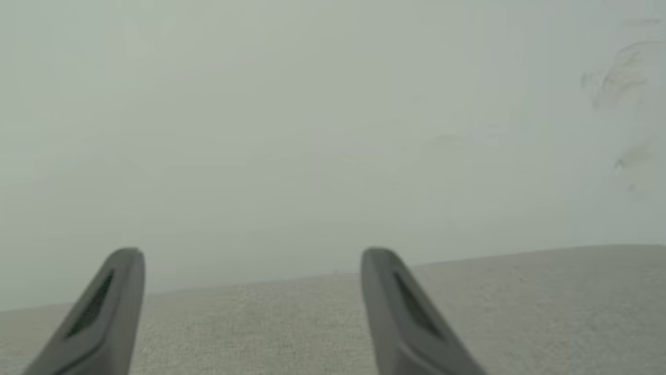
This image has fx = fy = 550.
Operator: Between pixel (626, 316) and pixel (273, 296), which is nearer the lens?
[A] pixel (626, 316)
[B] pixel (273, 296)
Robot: [A]
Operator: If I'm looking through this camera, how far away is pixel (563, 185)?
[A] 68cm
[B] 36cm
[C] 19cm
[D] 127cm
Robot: [A]
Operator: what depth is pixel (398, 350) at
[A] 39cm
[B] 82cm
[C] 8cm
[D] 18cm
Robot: [C]
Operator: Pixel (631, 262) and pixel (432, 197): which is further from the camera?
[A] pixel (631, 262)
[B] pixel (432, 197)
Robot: [B]
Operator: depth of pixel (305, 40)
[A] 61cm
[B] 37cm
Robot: [A]
